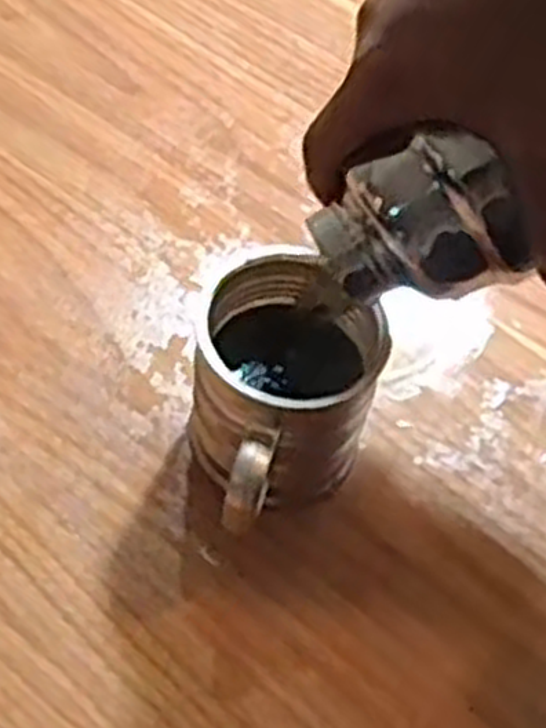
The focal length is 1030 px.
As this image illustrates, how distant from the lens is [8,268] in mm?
503

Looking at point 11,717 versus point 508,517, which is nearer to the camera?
point 11,717

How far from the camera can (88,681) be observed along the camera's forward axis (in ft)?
1.334

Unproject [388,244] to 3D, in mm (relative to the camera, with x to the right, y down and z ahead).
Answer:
(40, -42, 358)

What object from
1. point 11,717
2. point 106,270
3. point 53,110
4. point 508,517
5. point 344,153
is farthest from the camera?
point 53,110

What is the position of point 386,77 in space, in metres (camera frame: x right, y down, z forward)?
(0.037, -0.092, 0.324)

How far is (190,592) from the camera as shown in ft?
1.404

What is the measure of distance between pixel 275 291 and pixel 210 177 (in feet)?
0.448

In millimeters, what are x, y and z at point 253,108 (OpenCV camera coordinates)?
(-11, -147, 580)

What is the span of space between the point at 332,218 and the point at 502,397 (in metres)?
0.161

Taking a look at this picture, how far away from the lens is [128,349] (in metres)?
0.487

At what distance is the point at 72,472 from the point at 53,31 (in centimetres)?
29.1

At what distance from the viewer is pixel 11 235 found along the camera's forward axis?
515mm

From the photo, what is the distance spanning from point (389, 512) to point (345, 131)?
0.179 meters

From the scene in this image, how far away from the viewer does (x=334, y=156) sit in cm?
36.4

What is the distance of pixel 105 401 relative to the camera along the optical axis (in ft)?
1.546

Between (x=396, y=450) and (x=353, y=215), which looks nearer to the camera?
(x=353, y=215)

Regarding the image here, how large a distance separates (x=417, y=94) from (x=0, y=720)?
272 millimetres

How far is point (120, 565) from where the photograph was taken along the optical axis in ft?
1.414

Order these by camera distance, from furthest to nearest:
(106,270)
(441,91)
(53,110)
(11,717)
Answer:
(53,110) → (106,270) → (11,717) → (441,91)

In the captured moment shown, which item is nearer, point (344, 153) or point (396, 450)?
point (344, 153)

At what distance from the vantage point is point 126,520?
44.1cm

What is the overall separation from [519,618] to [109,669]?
0.165 metres
